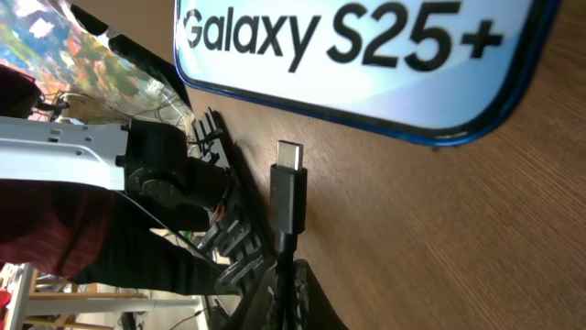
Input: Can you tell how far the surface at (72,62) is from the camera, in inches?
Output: The distance between the lens and the surface at (72,62) is 90.5 inches.
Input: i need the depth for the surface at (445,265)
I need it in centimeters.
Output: The surface at (445,265) lies at roughly 24.5 centimeters from the camera.
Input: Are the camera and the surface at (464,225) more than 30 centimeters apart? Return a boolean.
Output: False
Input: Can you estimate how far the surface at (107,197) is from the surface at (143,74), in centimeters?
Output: The actual distance between the surface at (143,74) and the surface at (107,197) is close to 207.9 centimeters.
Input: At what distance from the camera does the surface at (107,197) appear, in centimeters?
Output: The surface at (107,197) has a depth from the camera of 81.1 centimeters.
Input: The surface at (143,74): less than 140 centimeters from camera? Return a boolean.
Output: False
